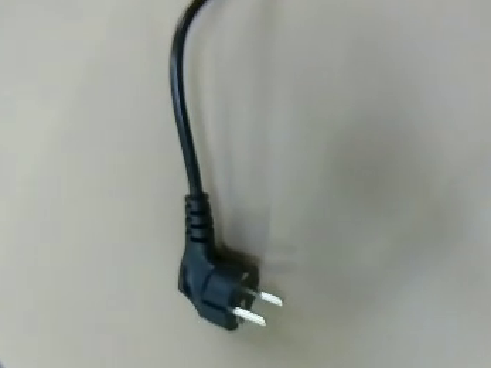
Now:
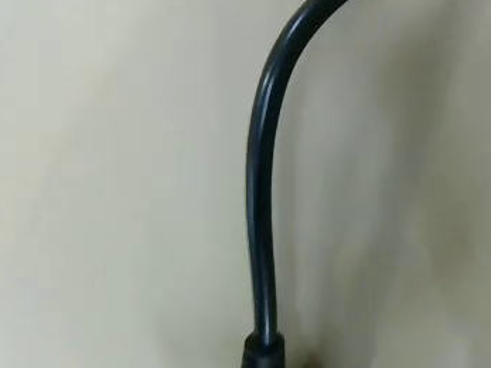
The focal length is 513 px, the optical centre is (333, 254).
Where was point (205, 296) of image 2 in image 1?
[162, 195]
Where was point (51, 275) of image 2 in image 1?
[61, 211]
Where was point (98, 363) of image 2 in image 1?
[95, 269]
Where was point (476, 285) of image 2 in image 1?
[321, 148]
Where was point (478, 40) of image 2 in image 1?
[291, 12]
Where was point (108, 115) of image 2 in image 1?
[95, 97]
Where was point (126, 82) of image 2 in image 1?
[104, 77]
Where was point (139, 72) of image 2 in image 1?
[111, 69]
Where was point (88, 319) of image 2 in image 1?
[87, 236]
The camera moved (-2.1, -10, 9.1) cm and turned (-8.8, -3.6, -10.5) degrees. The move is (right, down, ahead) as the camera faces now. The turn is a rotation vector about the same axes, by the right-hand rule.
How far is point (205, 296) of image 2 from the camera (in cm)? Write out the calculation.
In image 1: (162, 195)
Lens distortion: too large to triangulate
Estimated depth ≈ 16.9 cm
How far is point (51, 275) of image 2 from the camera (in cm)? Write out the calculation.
In image 1: (61, 211)
Lens distortion: too large to triangulate
Estimated depth ≈ 17.6 cm
